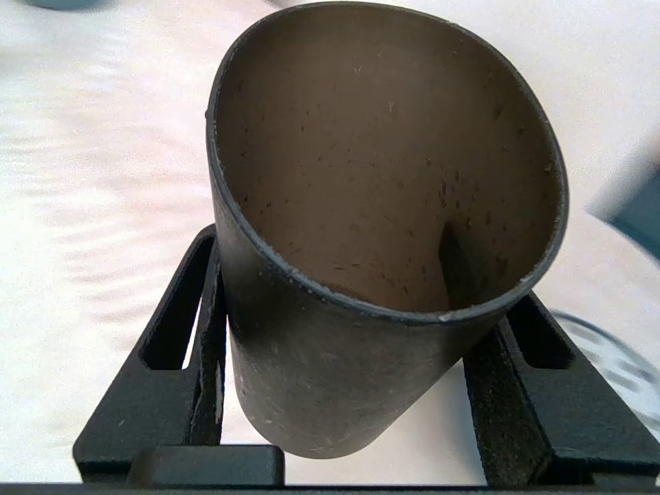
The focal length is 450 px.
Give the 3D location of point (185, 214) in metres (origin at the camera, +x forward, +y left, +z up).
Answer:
(0.370, 0.122, 0.028)

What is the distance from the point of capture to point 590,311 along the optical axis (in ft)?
1.260

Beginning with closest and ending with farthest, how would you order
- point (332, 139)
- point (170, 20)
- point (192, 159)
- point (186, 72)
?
point (332, 139) < point (192, 159) < point (186, 72) < point (170, 20)

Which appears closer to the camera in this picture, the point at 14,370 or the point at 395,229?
the point at 395,229

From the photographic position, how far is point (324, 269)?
195mm

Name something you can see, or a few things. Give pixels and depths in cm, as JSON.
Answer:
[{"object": "cup", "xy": [377, 226], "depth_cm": 17.4}]

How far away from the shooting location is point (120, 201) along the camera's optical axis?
0.366 m

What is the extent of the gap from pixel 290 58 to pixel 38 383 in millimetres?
240

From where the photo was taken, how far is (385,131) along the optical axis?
0.491 ft

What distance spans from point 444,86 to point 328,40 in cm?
3.6

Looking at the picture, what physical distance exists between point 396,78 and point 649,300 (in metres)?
0.388

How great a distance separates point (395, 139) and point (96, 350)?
0.229 meters

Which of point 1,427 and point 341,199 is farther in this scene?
point 1,427

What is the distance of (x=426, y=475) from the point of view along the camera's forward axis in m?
0.263

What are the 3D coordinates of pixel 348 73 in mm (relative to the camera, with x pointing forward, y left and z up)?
(137, -5, 53)

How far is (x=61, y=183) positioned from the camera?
366mm

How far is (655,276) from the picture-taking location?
0.432 meters

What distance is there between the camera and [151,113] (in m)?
0.467
